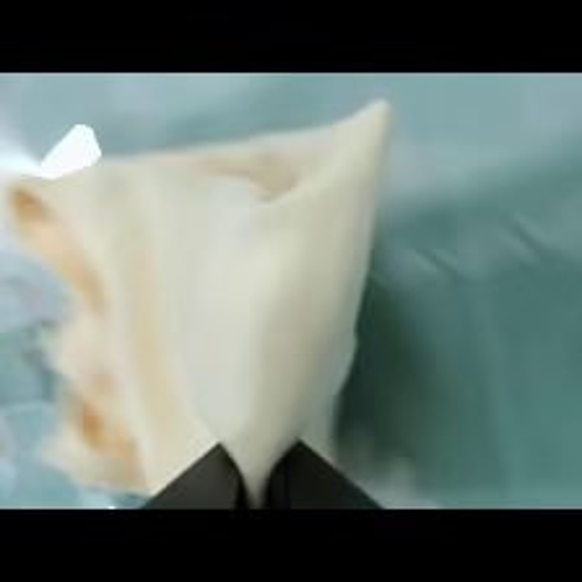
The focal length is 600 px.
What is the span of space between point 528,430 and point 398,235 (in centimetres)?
7.7

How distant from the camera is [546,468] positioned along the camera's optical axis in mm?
180

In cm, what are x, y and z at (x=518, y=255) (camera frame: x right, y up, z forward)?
(7.8, 2.0, 17.6)

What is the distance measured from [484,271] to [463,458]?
0.211ft

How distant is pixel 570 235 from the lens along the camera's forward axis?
16.3cm

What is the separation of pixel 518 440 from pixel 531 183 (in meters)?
0.08

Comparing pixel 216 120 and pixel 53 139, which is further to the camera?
pixel 53 139

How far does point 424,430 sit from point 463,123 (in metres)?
0.10

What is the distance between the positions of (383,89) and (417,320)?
79 millimetres

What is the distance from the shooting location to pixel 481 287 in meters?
0.19

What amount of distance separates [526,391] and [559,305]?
2.9 centimetres

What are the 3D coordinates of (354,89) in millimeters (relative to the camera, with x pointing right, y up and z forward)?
(35, 81, 206)

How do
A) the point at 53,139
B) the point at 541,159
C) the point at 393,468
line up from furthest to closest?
the point at 53,139 → the point at 393,468 → the point at 541,159

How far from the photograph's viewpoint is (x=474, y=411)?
197 millimetres

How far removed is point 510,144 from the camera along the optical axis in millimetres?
170

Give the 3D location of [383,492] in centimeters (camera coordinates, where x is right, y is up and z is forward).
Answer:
(5.1, -6.6, 23.2)

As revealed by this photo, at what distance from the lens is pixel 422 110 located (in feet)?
0.62

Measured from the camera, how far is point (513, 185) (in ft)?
0.56

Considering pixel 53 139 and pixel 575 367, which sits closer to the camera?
pixel 575 367

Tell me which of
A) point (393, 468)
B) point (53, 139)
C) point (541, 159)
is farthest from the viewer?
point (53, 139)

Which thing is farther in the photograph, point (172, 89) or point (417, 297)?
point (172, 89)

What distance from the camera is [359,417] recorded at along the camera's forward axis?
0.24 meters

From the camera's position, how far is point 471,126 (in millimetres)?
177
